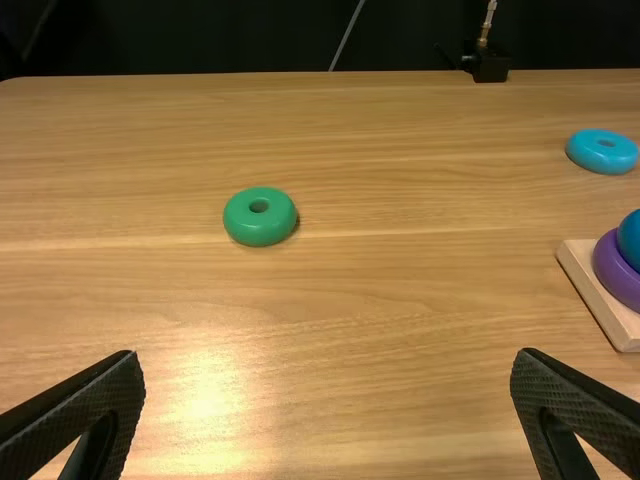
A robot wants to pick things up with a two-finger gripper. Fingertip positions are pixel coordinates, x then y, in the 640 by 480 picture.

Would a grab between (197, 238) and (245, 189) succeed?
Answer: No

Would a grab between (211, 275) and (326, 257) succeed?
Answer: No

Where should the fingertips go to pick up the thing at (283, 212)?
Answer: [[211, 228], [309, 216]]

